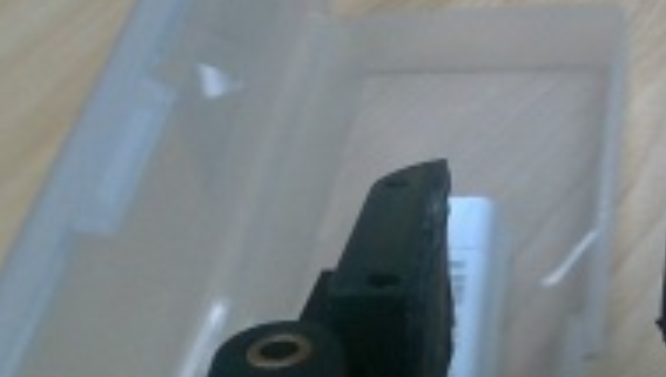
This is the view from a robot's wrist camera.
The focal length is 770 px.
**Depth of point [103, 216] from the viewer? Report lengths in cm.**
Approximately 8.9 cm

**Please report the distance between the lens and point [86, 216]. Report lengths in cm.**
Approximately 8.8 cm

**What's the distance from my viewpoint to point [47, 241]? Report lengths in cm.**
Approximately 8.1 cm

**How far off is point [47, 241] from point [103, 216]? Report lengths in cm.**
Approximately 0.9 cm

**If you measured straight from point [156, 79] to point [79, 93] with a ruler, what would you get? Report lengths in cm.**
Approximately 15.2 cm

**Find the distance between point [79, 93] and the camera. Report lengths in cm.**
Approximately 24.3 cm

